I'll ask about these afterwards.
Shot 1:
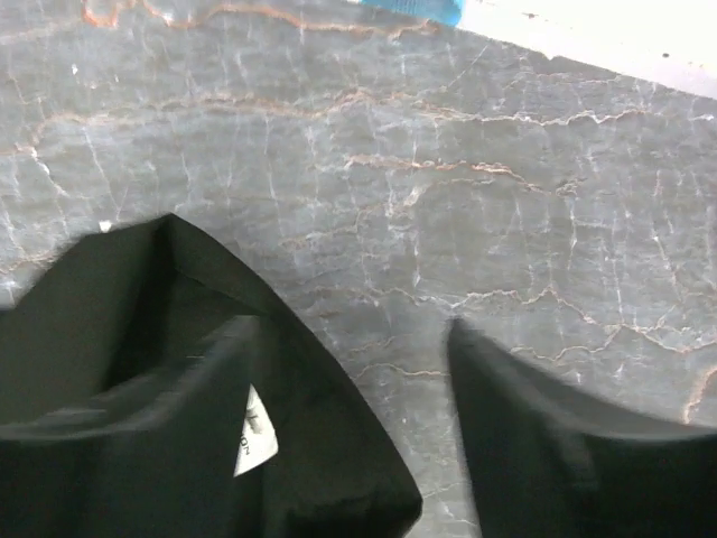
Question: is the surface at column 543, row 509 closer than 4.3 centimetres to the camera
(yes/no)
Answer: No

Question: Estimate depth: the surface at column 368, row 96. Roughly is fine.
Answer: 22 centimetres

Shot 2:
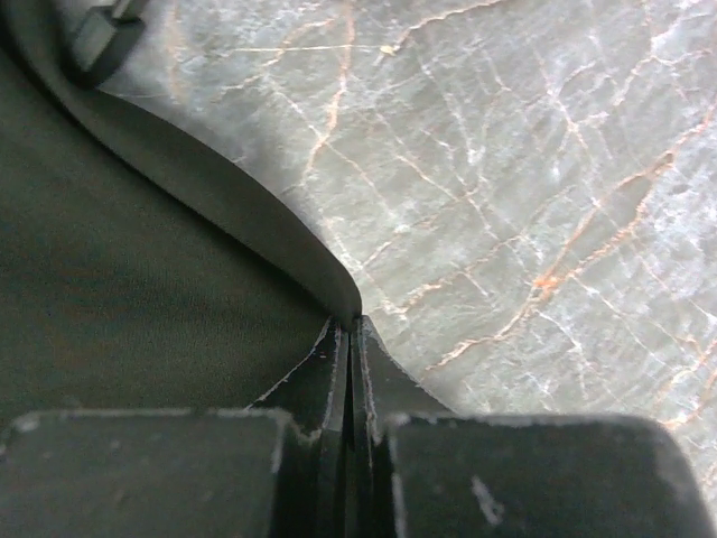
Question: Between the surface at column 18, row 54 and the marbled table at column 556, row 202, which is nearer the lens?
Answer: The surface at column 18, row 54

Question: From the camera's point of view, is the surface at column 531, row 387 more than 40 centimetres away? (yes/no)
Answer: No

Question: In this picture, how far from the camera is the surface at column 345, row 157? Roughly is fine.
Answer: 15 centimetres

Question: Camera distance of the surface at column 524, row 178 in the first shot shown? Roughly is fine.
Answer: 22 centimetres

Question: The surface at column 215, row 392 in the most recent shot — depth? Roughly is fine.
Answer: 15 centimetres

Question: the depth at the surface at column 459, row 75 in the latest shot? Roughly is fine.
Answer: 15 centimetres

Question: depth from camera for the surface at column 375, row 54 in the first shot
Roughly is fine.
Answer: 22 centimetres

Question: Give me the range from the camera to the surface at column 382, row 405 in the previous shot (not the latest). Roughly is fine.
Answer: 20 centimetres

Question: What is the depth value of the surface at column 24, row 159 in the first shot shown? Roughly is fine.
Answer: 19 centimetres

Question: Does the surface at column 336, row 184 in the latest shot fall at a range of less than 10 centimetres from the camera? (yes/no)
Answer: No

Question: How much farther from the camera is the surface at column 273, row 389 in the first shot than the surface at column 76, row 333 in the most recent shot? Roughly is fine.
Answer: 4 centimetres

